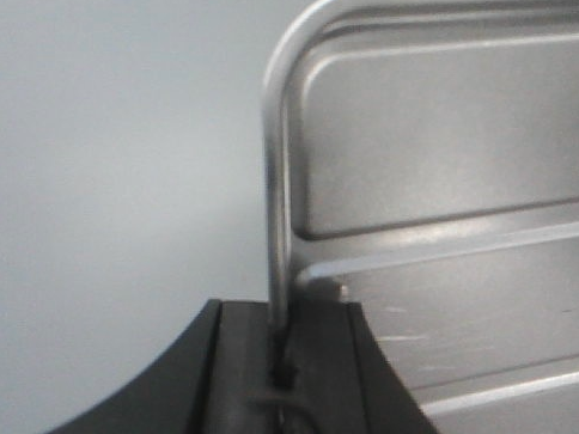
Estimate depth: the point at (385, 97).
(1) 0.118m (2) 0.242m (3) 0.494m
1
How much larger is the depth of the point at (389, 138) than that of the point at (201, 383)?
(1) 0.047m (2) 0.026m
2
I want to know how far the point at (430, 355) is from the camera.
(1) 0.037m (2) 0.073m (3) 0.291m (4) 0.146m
4
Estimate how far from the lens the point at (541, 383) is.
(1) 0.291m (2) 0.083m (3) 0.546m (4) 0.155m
4
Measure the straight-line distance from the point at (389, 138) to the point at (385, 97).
0.009m
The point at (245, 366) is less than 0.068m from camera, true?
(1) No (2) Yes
1
